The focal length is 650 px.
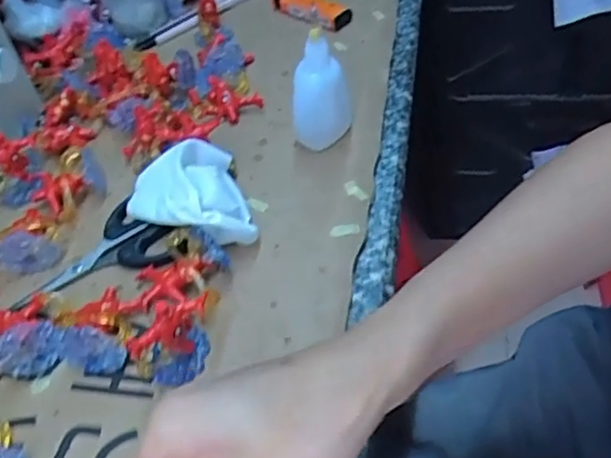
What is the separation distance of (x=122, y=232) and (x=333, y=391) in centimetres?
23.9

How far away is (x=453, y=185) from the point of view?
119.6 centimetres

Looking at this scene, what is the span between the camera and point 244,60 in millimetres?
534

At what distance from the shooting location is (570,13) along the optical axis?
926mm

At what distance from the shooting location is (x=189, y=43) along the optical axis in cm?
58.6

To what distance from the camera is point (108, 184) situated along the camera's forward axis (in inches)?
18.39

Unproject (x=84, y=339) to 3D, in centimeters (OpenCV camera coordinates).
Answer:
(-11.8, 5.9, 34.7)

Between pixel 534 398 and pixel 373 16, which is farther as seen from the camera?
pixel 373 16

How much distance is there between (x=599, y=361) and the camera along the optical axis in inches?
17.16

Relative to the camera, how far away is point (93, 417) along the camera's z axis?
34.3 centimetres

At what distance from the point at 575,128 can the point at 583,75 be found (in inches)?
4.42

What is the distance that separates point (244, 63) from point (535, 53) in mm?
645

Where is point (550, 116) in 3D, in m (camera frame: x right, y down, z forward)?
(0.418, -0.192, 1.107)

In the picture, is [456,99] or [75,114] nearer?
[75,114]

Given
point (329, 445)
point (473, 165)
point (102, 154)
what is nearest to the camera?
point (329, 445)

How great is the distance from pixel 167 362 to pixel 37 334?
0.075m

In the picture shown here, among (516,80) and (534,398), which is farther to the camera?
(516,80)

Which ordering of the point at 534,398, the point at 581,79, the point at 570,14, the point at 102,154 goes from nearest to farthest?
the point at 534,398 → the point at 102,154 → the point at 570,14 → the point at 581,79

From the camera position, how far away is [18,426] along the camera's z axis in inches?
13.62

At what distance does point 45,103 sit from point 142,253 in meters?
0.224

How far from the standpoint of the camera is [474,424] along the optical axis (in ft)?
1.474

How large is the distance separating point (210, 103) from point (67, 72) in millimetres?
148

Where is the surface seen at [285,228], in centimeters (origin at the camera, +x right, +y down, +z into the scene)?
(-1.3, 0.0, 41.4)
